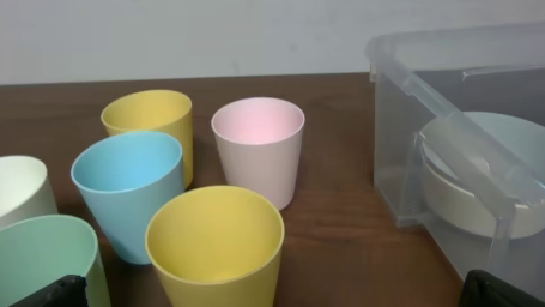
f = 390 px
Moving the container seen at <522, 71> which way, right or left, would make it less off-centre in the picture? left
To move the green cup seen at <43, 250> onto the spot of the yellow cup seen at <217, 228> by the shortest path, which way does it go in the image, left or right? right
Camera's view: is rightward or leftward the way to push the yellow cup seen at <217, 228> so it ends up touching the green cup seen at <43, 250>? leftward
